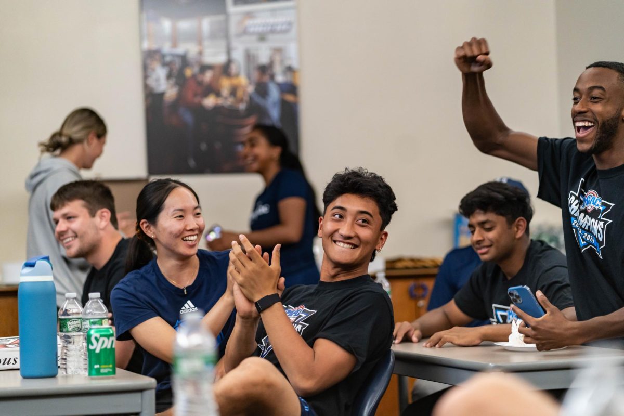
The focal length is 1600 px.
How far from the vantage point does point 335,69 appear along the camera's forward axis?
10805 mm

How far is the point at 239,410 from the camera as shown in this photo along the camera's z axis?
3.66 m

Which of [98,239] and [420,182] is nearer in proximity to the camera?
[98,239]

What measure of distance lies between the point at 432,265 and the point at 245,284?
5.25 m

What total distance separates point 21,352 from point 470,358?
49.1 inches

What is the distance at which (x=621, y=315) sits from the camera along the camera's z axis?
4512 mm

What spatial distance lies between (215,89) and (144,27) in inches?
23.8

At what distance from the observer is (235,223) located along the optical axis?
1038 centimetres

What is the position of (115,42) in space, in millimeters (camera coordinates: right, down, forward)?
(-1244, -1043, 10109)

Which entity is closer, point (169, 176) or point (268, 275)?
point (268, 275)

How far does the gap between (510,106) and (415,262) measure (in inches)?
89.4

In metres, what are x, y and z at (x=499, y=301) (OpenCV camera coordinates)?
(0.70, 0.35, 6.00)

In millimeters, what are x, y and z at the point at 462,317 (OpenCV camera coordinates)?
(590, 431, 6293)

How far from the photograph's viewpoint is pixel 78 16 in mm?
10016

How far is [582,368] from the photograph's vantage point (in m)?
4.12

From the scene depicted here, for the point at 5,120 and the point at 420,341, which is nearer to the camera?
the point at 420,341

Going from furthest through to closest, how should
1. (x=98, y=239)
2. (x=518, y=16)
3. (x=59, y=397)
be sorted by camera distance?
(x=518, y=16), (x=98, y=239), (x=59, y=397)

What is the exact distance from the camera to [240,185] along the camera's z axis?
10469mm

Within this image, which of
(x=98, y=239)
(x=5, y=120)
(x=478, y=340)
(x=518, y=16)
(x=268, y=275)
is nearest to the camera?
(x=268, y=275)

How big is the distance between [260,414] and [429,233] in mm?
7359

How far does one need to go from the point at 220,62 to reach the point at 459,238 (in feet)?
6.51

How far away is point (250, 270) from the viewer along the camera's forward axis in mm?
4262

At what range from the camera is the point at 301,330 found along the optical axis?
4.50 metres
